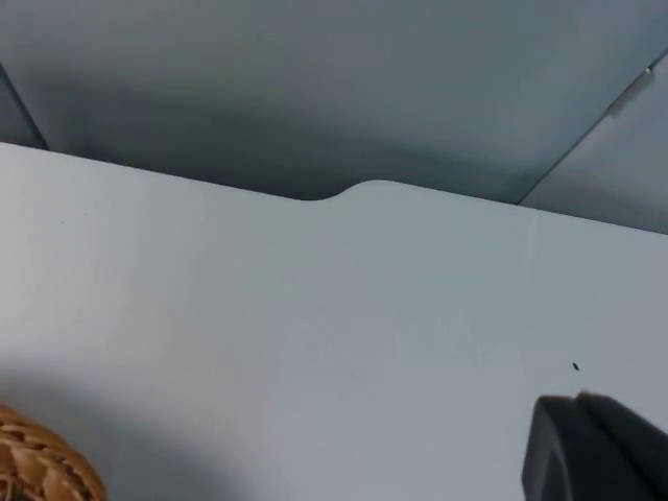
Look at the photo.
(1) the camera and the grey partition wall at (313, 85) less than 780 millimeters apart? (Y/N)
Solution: Y
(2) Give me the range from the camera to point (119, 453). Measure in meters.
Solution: 0.39 meters
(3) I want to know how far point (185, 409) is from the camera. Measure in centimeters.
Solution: 41 centimeters
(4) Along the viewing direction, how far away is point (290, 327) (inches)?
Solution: 17 inches
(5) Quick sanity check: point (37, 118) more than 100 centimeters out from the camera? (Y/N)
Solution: N
